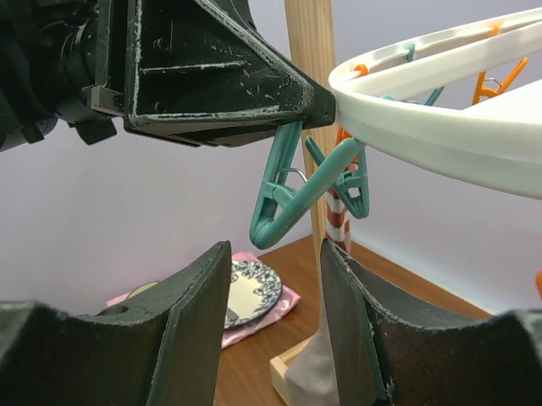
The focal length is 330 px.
Of the spot at (262, 296) and the spot at (359, 126), the camera is closer to the spot at (359, 126).
As the crow flies, the spot at (52, 157) to the spot at (359, 126) is 63.5 centimetres.
Taking depth into account, the spot at (295, 88) and the spot at (321, 124) are 1.8 centimetres apart.
When the spot at (34, 28) and the spot at (295, 88) are compared by camera distance, the farther is the spot at (34, 28).
Relative to the camera, the spot at (321, 124) sits at a depth of 13.4 centimetres.
The depth of the spot at (52, 157) is 58.3 centimetres.
A string stretched from the spot at (262, 296) to the spot at (217, 304) would measure 58.4 centimetres.
